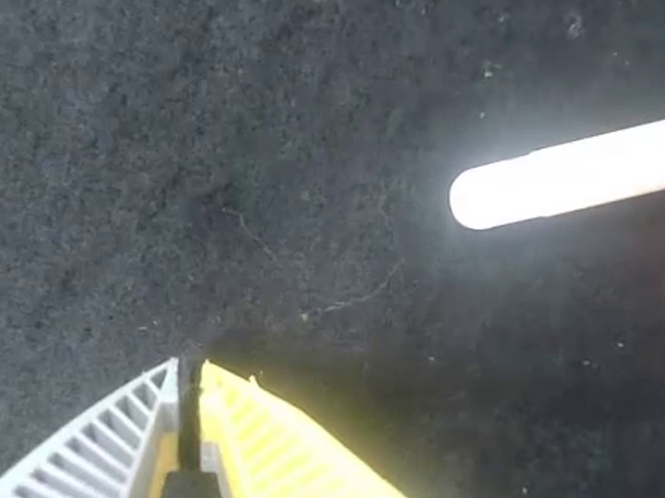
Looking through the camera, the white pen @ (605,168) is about 147 mm away.
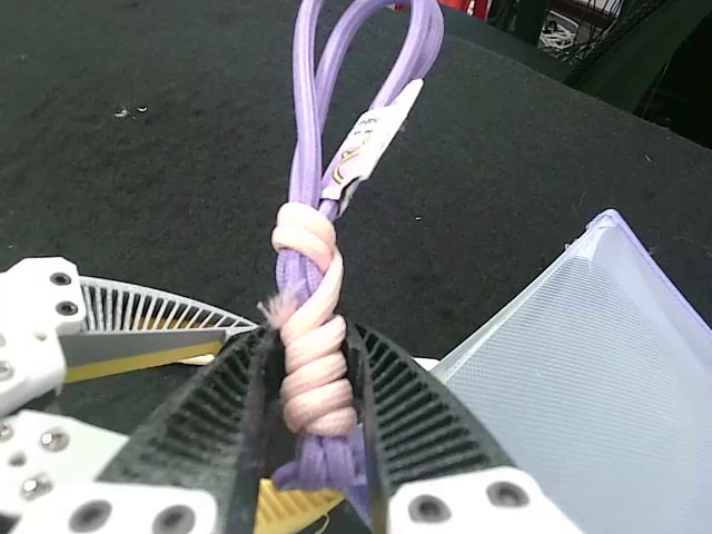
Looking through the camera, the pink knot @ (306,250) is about 120 mm away.
